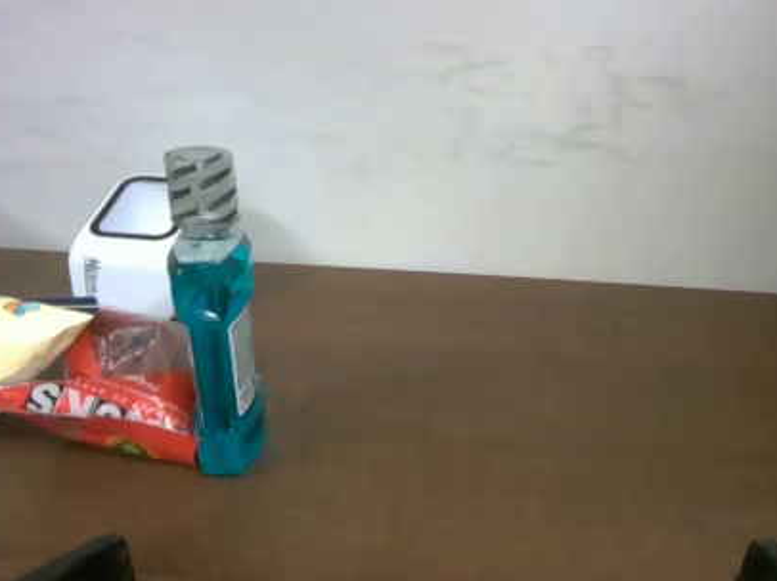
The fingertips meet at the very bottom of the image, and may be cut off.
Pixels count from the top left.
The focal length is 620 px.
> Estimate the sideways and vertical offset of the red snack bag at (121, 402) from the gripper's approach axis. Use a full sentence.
In the gripper's own frame, pointing the fingers straight at the red snack bag at (121, 402) calls for a shift of 17.7 cm left and 10.5 cm down.
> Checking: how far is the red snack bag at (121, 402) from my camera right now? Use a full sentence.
The estimated depth of the red snack bag from the camera is 34.9 cm.
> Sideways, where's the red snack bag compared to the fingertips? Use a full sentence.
The off-center distance of the red snack bag from the gripper centerline is 17.7 cm left.
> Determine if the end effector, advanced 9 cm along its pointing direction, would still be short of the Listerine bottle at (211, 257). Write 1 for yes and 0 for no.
1
